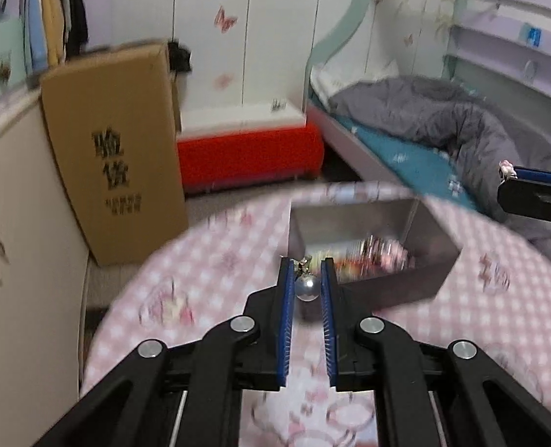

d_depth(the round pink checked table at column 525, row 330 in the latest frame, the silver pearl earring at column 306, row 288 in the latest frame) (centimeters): 10
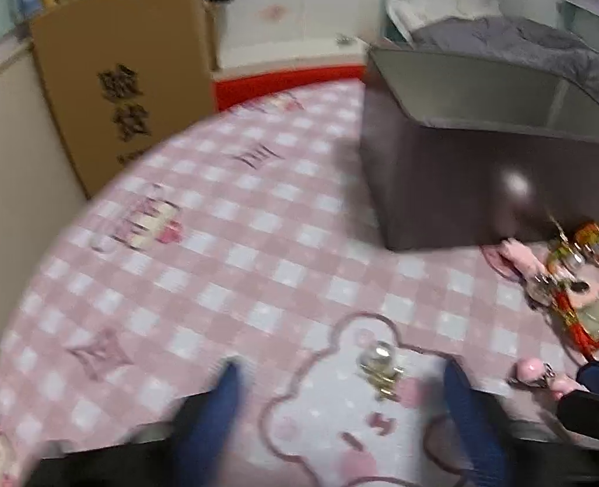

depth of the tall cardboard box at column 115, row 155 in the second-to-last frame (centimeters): 89
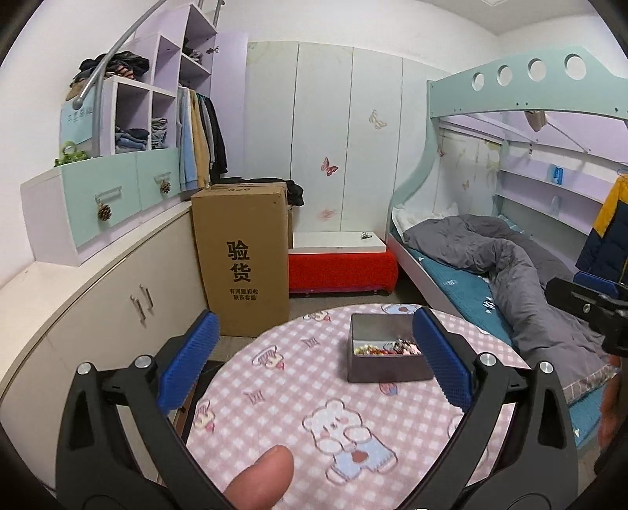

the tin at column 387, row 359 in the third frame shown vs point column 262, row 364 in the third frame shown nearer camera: tin at column 387, row 359 in the third frame shown
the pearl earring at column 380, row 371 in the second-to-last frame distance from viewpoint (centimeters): 12
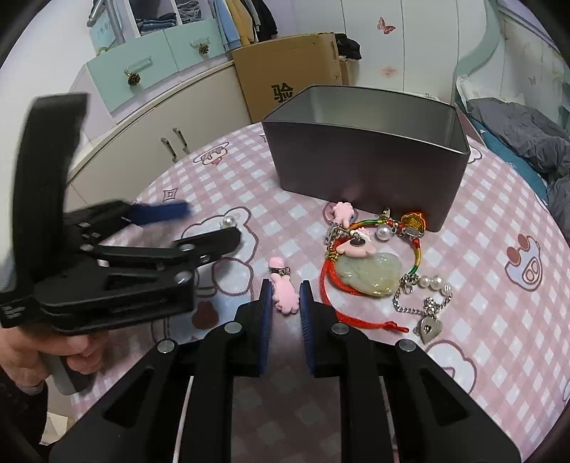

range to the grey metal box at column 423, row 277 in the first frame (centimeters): 24
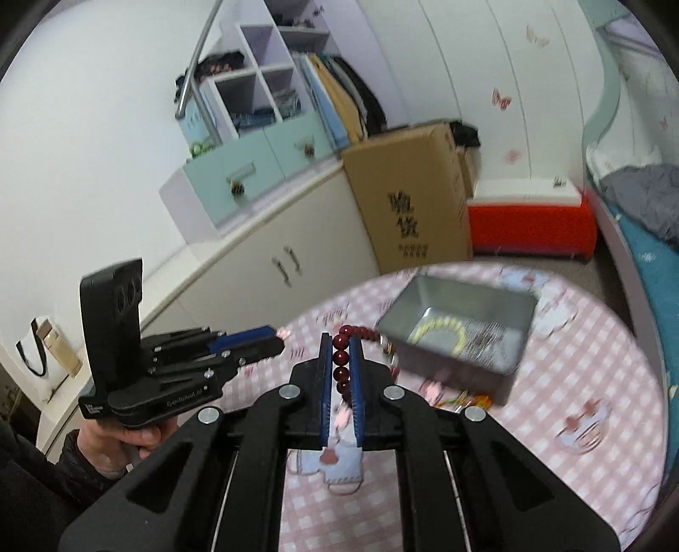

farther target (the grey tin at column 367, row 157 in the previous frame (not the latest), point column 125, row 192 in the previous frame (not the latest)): point column 125, row 192 in the previous frame (not the latest)
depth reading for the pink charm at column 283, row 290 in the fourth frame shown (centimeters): 13
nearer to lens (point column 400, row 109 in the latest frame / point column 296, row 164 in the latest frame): point column 296, row 164 in the latest frame
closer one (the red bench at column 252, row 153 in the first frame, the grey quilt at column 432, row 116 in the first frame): grey quilt
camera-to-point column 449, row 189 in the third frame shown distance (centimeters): 178
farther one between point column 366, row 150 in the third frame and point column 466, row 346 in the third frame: point column 366, row 150 in the third frame
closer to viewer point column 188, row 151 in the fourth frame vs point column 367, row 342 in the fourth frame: point column 367, row 342 in the fourth frame
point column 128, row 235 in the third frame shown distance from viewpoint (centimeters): 68
